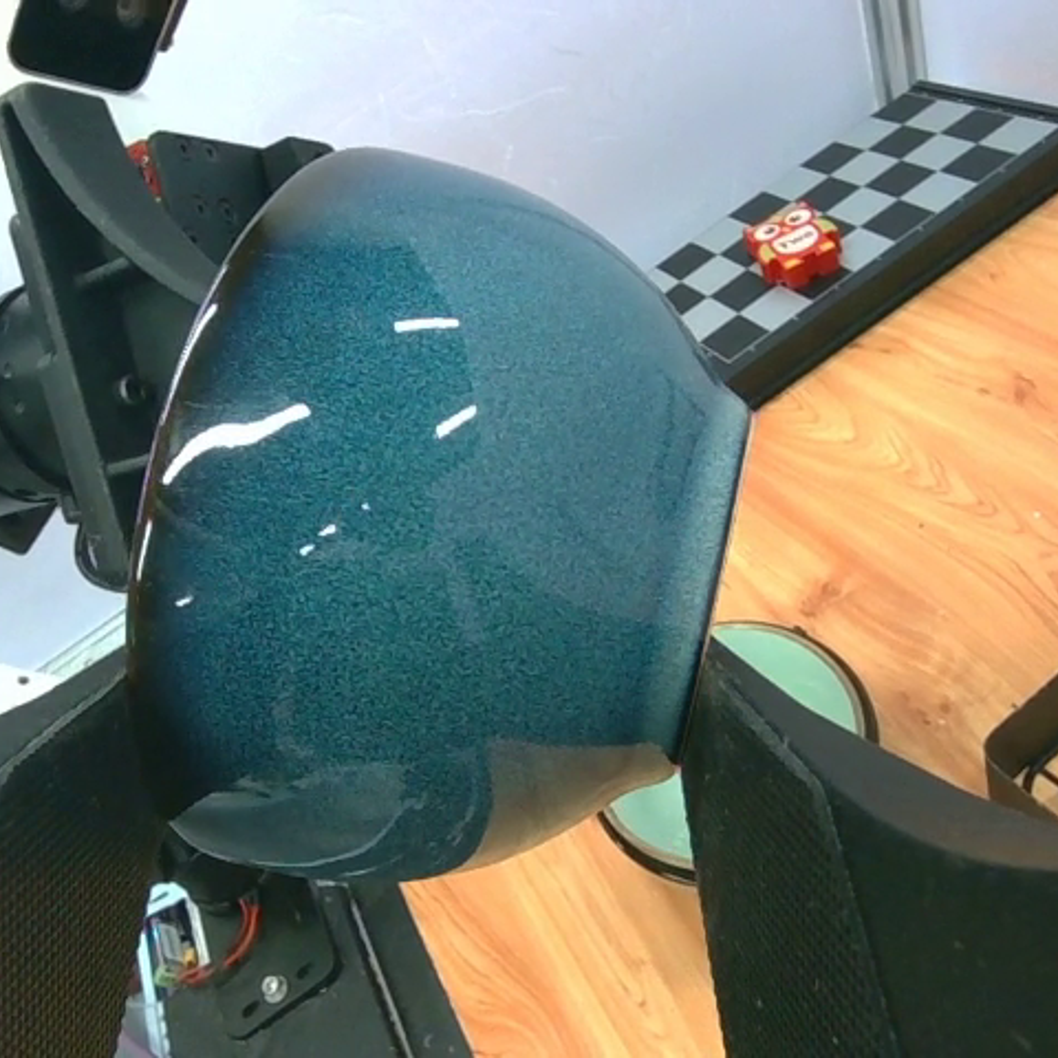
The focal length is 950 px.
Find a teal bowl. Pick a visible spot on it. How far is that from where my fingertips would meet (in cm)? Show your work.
Where the fingertips would meet: at (431, 648), depth: about 14.9 cm
Teal bowl: at (448, 446), depth: about 11.2 cm
Forward = object depth - fingertip depth = 11.2 - 14.9 = -3.7 cm
Right of the fingertips: about 0.3 cm
Down from the fingertips: about -2.9 cm
Total distance = sqrt(forward^2 + right^2 + down^2) = sqrt((-3.7)^2 + 0.3^2 + (-2.9)^2) = 4.7 cm
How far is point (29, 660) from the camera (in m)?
0.79
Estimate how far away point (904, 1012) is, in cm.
6.8
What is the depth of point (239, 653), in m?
0.11
